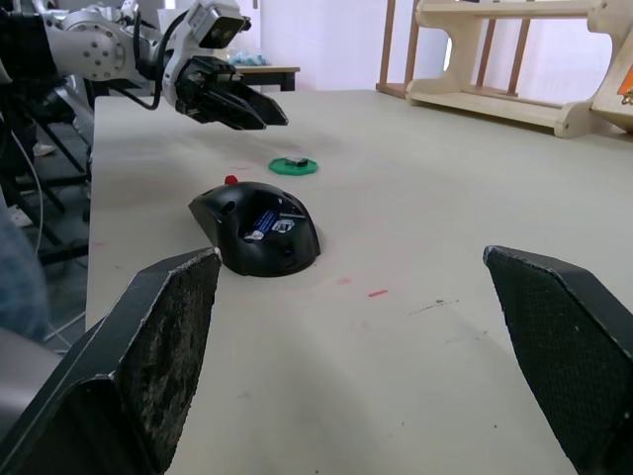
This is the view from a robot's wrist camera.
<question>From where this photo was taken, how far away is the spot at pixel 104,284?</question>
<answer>0.204 meters</answer>
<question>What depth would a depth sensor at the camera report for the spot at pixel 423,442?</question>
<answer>0.125 meters</answer>
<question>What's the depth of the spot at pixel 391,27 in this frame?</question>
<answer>0.849 meters</answer>
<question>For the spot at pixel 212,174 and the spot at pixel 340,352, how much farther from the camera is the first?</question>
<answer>0.195 meters</answer>
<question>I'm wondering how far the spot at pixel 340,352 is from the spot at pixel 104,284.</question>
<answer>0.131 meters</answer>
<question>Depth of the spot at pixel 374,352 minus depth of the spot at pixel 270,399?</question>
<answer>0.023 meters</answer>
